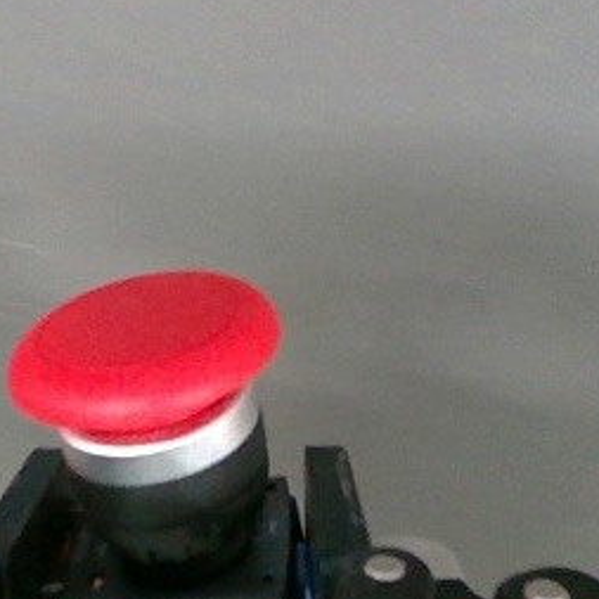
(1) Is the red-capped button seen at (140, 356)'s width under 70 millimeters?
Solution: Yep
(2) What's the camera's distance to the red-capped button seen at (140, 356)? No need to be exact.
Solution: 5 inches
